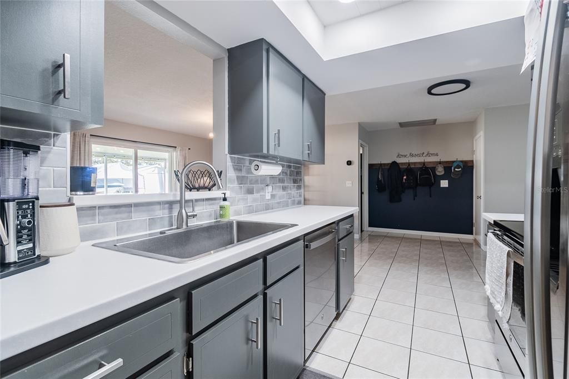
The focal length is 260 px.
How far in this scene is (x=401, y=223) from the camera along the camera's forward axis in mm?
6273

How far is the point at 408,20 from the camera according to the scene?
1.96m

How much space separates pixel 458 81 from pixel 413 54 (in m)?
1.69

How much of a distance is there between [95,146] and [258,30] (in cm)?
533

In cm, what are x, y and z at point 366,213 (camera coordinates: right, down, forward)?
(205, 60, 654)

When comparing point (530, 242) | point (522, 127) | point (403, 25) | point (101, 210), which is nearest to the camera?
point (530, 242)

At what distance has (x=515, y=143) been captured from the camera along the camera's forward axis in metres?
4.27

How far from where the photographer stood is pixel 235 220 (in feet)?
6.16

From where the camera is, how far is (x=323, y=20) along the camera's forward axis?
2203 mm

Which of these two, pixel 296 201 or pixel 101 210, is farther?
pixel 296 201

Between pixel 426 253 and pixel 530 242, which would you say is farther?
pixel 426 253

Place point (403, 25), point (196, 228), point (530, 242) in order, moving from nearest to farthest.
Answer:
1. point (530, 242)
2. point (196, 228)
3. point (403, 25)

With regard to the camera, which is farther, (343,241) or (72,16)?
(343,241)

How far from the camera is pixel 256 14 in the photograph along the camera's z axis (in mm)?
1610

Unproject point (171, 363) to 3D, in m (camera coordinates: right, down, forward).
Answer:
(-0.32, 0.50, 0.75)

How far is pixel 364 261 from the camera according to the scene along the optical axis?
3.94 m

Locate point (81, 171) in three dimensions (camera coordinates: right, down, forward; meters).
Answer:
(-0.90, -0.08, 1.15)

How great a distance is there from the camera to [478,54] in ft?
6.83

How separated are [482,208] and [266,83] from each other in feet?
15.4

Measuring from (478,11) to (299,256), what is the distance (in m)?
1.99

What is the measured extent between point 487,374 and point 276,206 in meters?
1.95

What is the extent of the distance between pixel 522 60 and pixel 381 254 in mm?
3088

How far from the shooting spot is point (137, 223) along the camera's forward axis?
1370 millimetres
